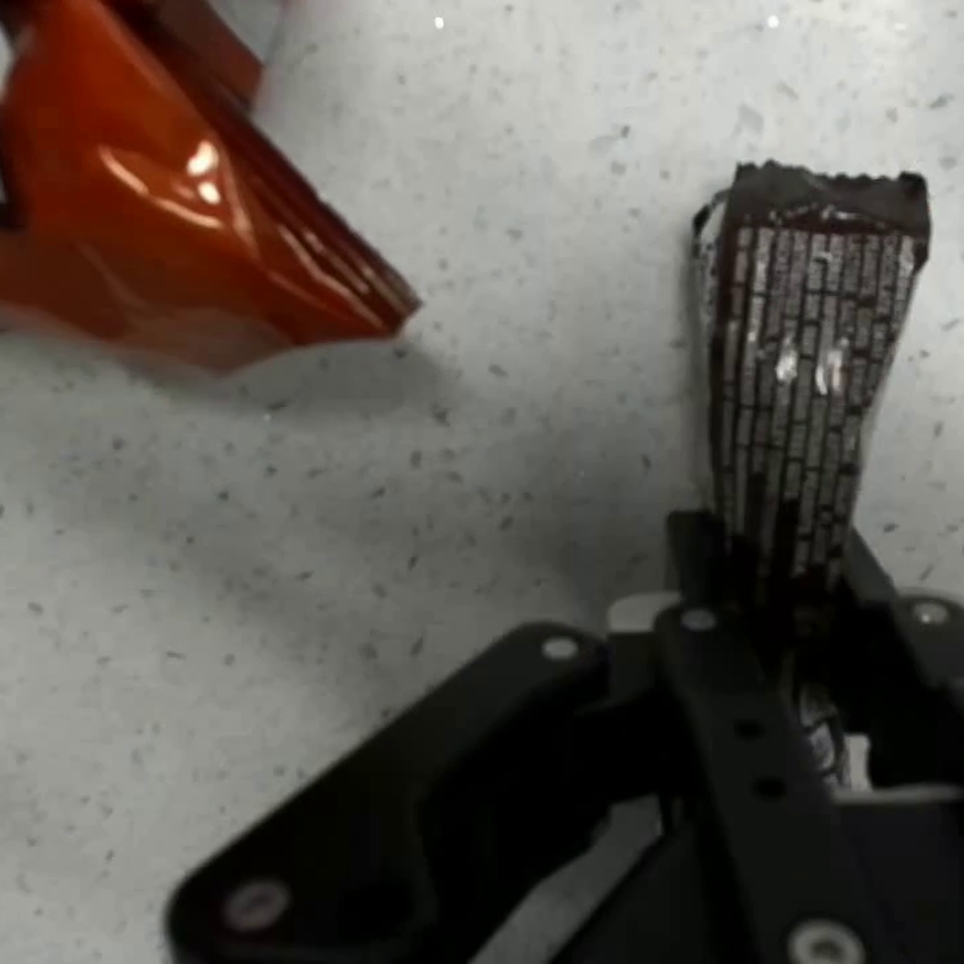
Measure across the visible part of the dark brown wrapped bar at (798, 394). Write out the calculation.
Actual size: about 6.1 cm
Edges: (782, 597), (816, 174)
Size in the image = sqrt((816 - 782)^2 + (597 - 174)^2) = 424 px
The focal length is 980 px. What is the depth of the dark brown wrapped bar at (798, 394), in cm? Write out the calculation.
Depth = focal length * actual size / size in the image = 980 * 6.1 / 424 = 14.1 cm
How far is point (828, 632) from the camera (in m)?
0.15
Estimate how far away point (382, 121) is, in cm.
16.9
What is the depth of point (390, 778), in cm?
9.7
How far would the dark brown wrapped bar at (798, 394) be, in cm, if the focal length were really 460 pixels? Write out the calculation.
Depth = focal length * actual size / size in the image = 460 * 6.1 / 424 = 6.6 cm
